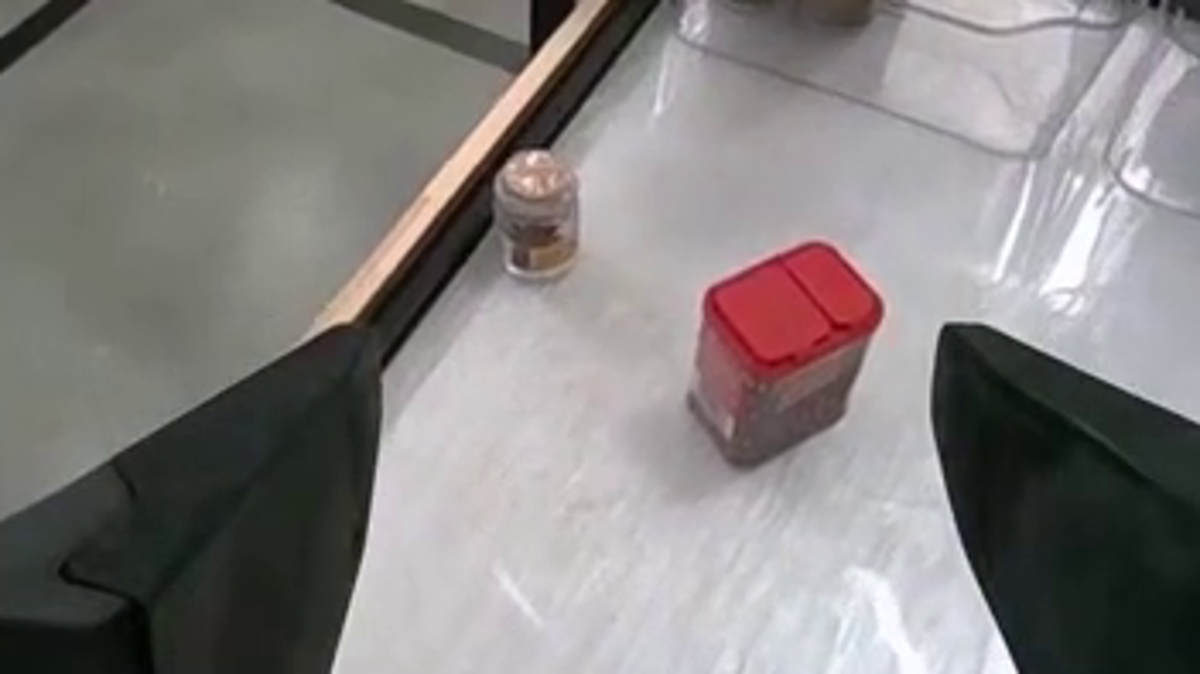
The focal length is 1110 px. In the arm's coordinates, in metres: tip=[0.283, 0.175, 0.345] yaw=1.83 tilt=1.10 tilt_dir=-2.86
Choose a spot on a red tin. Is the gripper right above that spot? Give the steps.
Red tin: at (784, 347)
Spot straight below the gripper: below the image
Gap right in the image ≈ 0.063 m
Gap up in the image ≈ 0.191 m
Image right, in the arm's axes = (cos(yaw), sin(yaw)) = (cos(1.83), sin(1.83)) = (-0.256, 0.967)
Image up, in the arm's axes = (-sin(yaw), cos(yaw)) = (-0.967, -0.256)
Move = gap right × image right + gap up × image up = 0.063 × (-0.256, 0.967) + 0.191 × (-0.967, -0.256) = (-0.201, 0.012) m
Goal = tip + move = (0.283, 0.175) + (-0.201, 0.012) = (0.082, 0.187) m
Distance to move = √((-0.201)² + 0.012²) = 0.201 m
Lined up (within 0.02 m)? 0.201 ≥ 0.02, so no
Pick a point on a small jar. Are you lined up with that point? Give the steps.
Small jar: at (538, 213)
Spot straight below the gripper: below the image
Gap right in the image ≈ -0.037 m
Gap up in the image ≈ 0.288 m
Image right, in the arm's axes = (cos(yaw), sin(yaw)) = (cos(1.83), sin(1.83)) = (-0.256, 0.967)
Image up, in the arm's axes = (-sin(yaw), cos(yaw)) = (-0.967, -0.256)
Move = gap right × image right + gap up × image up = -0.037 × (-0.256, 0.967) + 0.288 × (-0.967, -0.256) = (-0.269, -0.110) m
Goal = tip + move = (0.283, 0.175) + (-0.269, -0.110) = (0.014, 0.065) m
Distance to move = √((-0.269)² + (-0.110)²) = 0.291 m
Lined up (within 0.02 m)? 0.291 ≥ 0.02, so no
